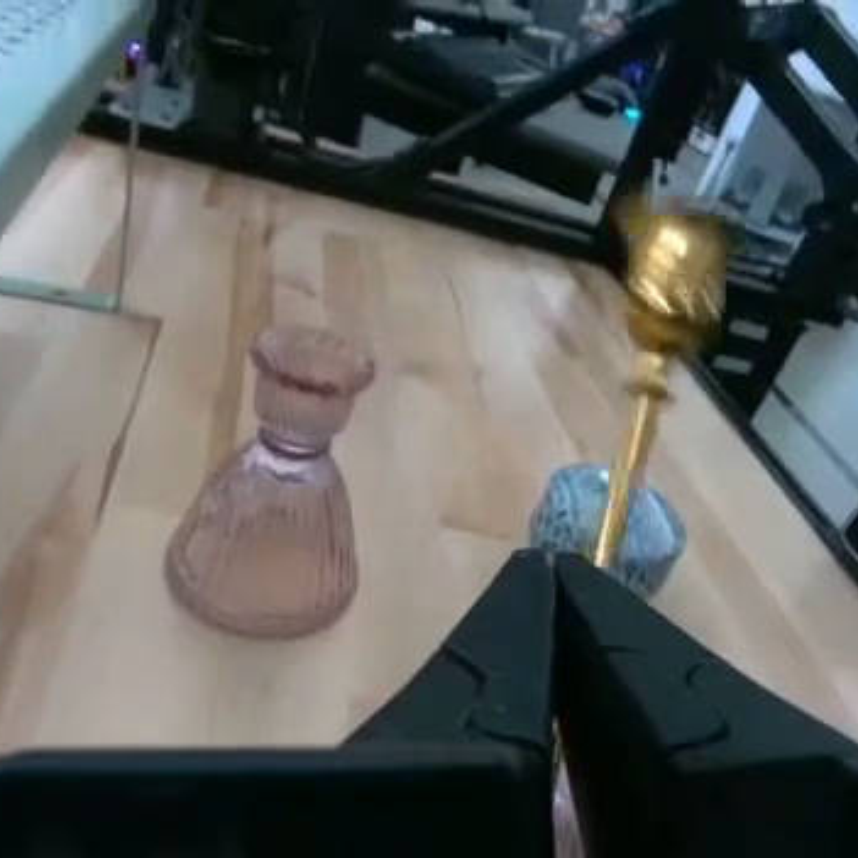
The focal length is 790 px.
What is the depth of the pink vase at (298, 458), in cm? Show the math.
Real size ≈ 10.5 cm
Edges: (240, 633), (340, 334)
Apparent size = √((340 - 240)² + (633 - 334)²) = 315 px
Depth = focal length × real size / apparent size = 790 × 10.5 / 315 = 26.3 cm
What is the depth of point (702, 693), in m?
0.07
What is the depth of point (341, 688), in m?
0.26
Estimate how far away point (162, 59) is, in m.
0.60
